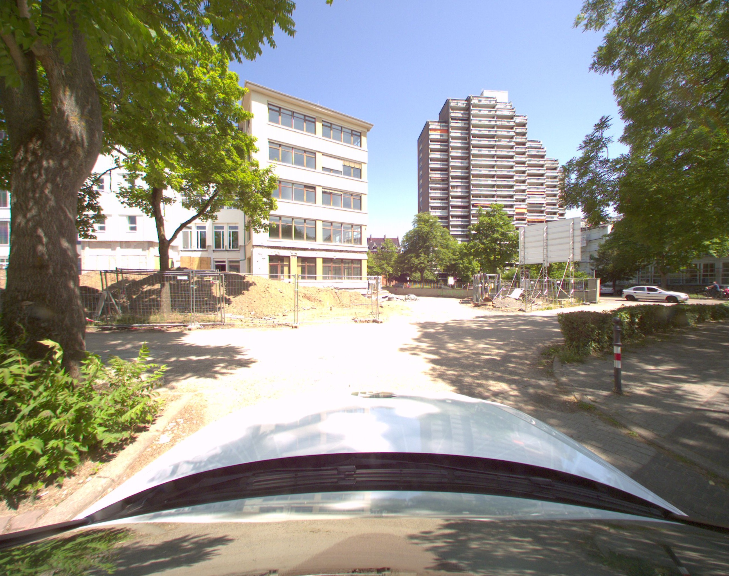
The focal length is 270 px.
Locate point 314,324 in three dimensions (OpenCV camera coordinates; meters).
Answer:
(-2.28, 1.53, 11.15)

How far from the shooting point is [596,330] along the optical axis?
229 inches

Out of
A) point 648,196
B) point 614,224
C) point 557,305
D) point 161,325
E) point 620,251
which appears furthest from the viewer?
point 620,251

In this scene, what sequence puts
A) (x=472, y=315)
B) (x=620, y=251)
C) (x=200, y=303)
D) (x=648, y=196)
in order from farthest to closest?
(x=620, y=251), (x=472, y=315), (x=200, y=303), (x=648, y=196)

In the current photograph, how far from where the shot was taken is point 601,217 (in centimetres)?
702

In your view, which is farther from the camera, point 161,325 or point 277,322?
point 277,322

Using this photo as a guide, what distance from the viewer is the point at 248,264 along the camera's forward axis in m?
31.4

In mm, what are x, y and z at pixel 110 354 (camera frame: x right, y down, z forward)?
(-2485, 642, 2618)

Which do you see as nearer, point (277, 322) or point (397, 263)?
point (277, 322)

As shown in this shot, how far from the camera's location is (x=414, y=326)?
10528 mm

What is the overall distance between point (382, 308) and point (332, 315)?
6.21 meters

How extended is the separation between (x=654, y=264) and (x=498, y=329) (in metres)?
42.8

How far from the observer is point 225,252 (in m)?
32.5

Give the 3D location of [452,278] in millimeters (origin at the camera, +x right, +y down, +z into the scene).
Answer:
(21023, -2061, 69359)

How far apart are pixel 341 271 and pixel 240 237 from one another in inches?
537

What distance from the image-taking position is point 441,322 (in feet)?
38.6

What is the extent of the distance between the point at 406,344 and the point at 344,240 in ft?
108

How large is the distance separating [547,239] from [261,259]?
88.1 feet

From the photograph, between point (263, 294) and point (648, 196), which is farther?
point (263, 294)

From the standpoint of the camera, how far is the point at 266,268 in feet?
91.6

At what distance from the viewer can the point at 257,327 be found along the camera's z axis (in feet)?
33.6

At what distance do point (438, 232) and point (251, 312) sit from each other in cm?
3476

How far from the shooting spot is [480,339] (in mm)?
8066
